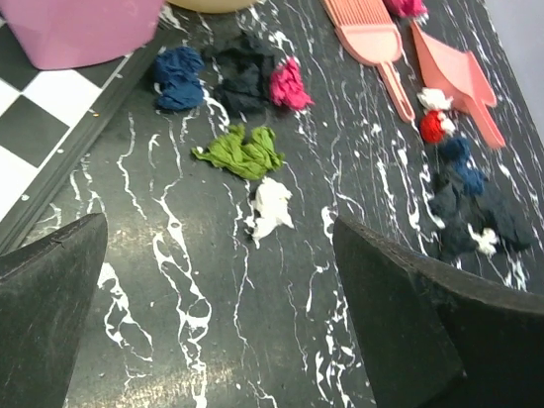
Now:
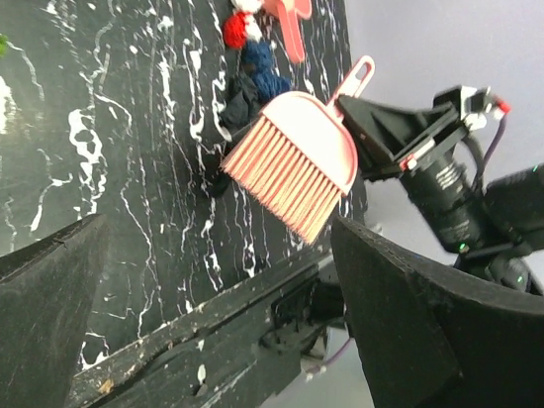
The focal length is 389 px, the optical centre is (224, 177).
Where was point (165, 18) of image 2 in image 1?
[375, 125]
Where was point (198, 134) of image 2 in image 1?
[416, 223]
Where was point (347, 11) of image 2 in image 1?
[524, 94]
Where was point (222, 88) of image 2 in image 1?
[428, 180]
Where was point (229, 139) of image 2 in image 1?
[443, 226]
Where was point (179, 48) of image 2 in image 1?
[389, 148]
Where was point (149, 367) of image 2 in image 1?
out of view
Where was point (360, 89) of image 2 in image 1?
out of view
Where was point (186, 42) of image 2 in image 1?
[393, 142]
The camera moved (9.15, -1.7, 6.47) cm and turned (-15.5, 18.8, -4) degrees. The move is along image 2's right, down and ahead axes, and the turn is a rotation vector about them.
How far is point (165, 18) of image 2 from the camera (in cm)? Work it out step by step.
Match in image 1: (375, 125)
Lens distortion: small
Corrected for the turn = (375, 125) rotated by (15.5, -18.8, 4) degrees = (252, 25)
Shift in x = 252 - 165 = 87 px
Pixels from centre = 252 - 224 = 28 px
Depth = (focal length * move right - pixels from centre * move ahead) / shift = (389 * 9.15 - 28 * 6.47) / 87 = (3559.35 - 181.16) / 87 = 3378.19 / 87 = 38.8 cm
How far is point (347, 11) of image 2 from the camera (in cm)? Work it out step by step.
Match in image 1: (524, 94)
Lens distortion: too large to triangulate
Depth by eye ~ 73.4 cm
